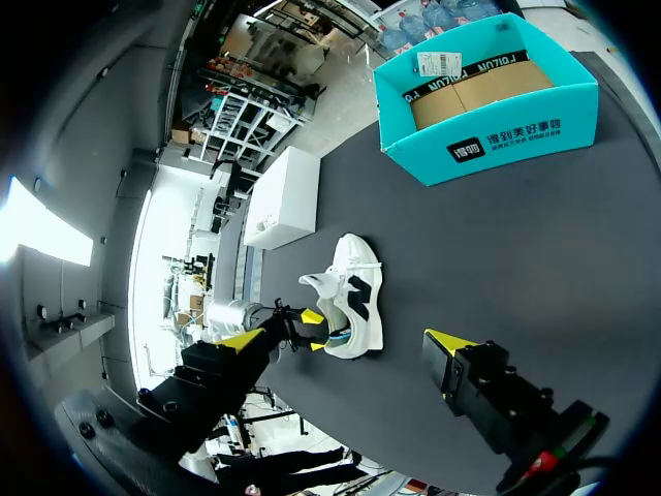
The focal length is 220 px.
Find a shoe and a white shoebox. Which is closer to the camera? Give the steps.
Shoe: pixel (349, 284), depth ~ 45.0 cm
White shoebox: pixel (283, 202), depth ~ 64.3 cm
Comparison: 45.0 < 64.3
Answer: shoe
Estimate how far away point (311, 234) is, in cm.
73.9
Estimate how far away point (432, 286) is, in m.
0.390
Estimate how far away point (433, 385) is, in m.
0.340
